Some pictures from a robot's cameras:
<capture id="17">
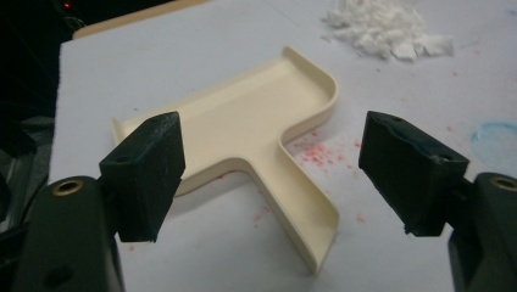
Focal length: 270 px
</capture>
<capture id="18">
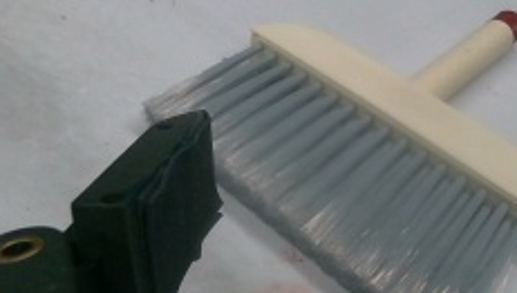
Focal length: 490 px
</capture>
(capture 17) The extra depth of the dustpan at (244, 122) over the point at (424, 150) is 14.0 centimetres.
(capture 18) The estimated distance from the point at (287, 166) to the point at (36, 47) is 13.5 centimetres.
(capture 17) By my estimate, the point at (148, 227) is 7.6 centimetres from the camera.
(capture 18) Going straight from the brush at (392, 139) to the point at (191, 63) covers 10.9 centimetres.
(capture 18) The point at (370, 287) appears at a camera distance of 16.0 centimetres.
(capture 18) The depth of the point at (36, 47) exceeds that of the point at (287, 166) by 5.0 centimetres.
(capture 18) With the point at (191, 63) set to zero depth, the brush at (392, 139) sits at -4.6 centimetres.
